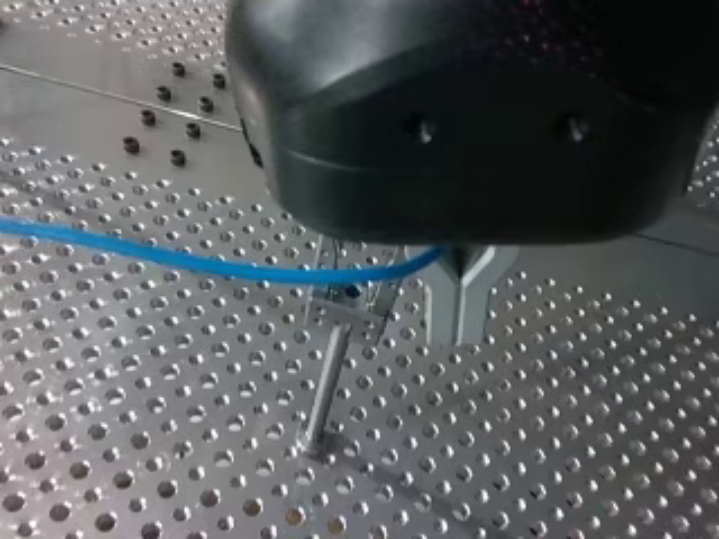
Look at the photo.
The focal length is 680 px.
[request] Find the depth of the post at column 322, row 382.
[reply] The post at column 322, row 382 lies at roughly 30.2 centimeters from the camera.
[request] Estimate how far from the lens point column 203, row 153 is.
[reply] Point column 203, row 153 sits 47.0 centimeters from the camera.
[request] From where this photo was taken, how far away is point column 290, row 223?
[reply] Point column 290, row 223 sits 44.2 centimeters from the camera.
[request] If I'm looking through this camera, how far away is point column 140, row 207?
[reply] The estimated depth of point column 140, row 207 from the camera is 42.8 centimeters.
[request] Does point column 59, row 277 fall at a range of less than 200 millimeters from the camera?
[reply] no
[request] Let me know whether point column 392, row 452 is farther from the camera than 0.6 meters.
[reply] no
